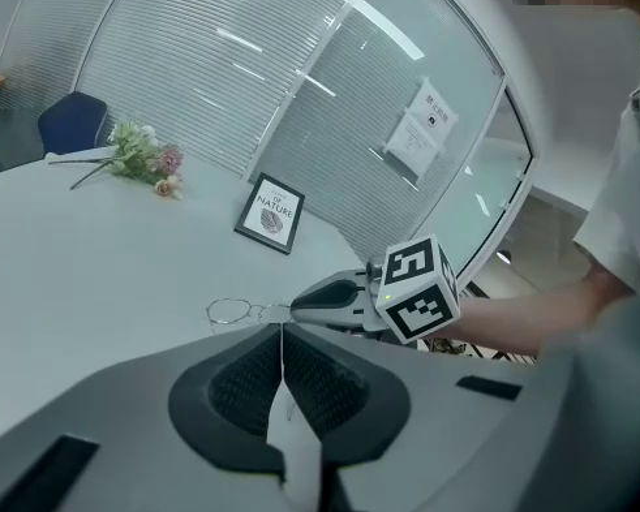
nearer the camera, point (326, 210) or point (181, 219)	Point (181, 219)
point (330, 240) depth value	33 inches
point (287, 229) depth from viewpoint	20 inches
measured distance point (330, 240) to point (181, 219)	24 inches
